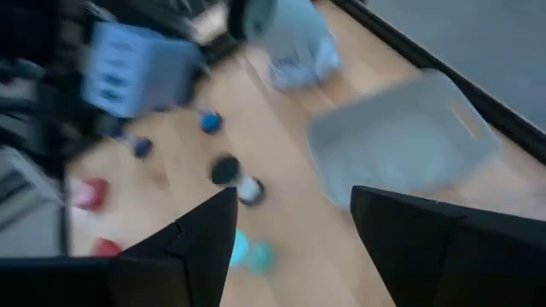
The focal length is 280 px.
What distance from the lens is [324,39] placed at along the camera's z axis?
0.466m

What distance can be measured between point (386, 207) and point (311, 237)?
33.3cm

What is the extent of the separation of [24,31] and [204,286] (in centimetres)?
20.9

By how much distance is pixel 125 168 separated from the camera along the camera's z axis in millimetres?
581

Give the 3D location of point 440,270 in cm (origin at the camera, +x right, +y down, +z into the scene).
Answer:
(3.7, 2.6, 6.0)

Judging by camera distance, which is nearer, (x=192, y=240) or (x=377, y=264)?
(x=192, y=240)

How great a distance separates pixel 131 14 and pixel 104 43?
1.47 inches

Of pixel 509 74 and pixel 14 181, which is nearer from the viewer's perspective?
pixel 14 181

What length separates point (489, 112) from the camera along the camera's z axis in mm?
379

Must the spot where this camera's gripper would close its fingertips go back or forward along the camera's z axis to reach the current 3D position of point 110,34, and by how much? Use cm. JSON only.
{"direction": "forward", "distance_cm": 3.5}

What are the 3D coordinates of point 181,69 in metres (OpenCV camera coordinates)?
(-0.056, -0.052, 0.173)

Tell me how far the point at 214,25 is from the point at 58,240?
58.5cm

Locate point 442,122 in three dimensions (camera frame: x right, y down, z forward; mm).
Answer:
(243, -45, 394)

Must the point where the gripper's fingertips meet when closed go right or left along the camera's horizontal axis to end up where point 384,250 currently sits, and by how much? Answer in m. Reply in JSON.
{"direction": "right", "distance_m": 0.023}

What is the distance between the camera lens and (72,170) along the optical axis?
2.090 ft

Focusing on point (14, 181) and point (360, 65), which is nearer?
point (360, 65)

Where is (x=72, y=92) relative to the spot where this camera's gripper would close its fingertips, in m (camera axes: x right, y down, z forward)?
(-0.153, -0.062, 0.087)

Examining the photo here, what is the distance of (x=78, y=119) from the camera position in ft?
0.710

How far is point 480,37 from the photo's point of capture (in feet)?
4.439

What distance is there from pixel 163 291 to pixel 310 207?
1.248 feet

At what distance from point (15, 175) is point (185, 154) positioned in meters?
0.416

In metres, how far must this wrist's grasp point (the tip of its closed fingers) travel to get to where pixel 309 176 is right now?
0.334

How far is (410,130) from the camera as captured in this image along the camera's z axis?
1.363 feet

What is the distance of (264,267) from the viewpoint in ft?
1.268

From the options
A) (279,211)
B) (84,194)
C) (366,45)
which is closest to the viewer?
(279,211)

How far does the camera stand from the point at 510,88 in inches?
47.16

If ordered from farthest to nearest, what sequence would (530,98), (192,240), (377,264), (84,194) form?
(530,98), (84,194), (377,264), (192,240)
